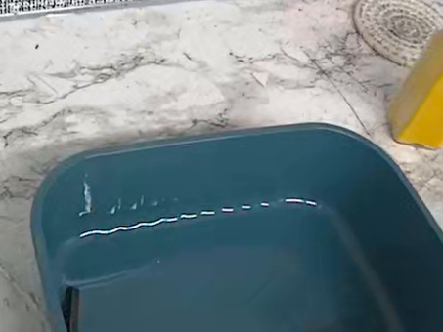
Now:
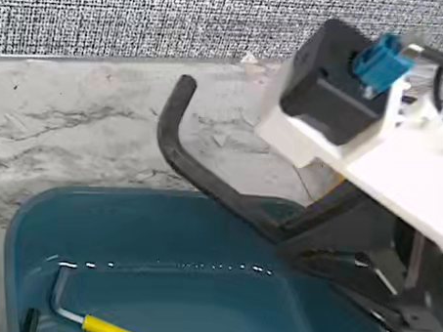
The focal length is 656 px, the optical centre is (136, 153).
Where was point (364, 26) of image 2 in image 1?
out of view
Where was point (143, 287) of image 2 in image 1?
[195, 248]
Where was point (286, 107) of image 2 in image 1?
moved
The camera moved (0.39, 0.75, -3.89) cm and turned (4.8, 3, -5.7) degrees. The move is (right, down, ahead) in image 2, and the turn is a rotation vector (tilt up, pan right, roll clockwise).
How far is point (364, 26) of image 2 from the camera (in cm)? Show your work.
Match in image 1: out of view, so can't triangulate
Depth by eye ≈ 78.1 cm
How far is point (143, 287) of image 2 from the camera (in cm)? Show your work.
Match in image 1: (195, 248)
Lens distortion: small, but non-square pixels can throw off triangulation
Depth by eye ≈ 46.0 cm
